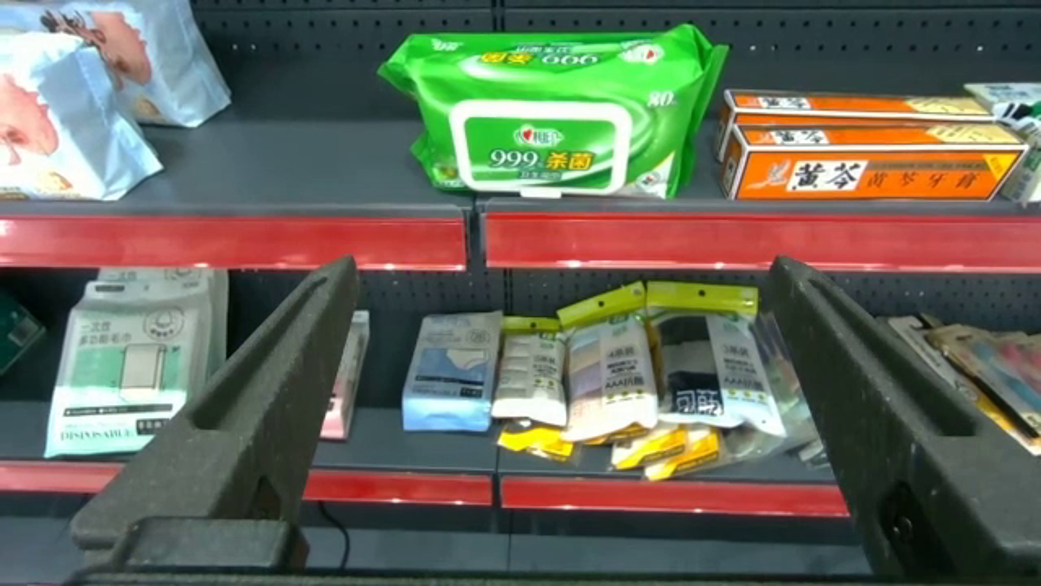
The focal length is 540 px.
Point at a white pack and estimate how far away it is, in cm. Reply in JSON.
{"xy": [77, 153], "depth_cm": 38.6}
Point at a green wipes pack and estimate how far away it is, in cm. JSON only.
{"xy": [565, 113], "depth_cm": 32.5}
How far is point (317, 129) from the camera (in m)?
0.492
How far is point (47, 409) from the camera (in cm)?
76.2
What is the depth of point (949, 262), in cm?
39.7
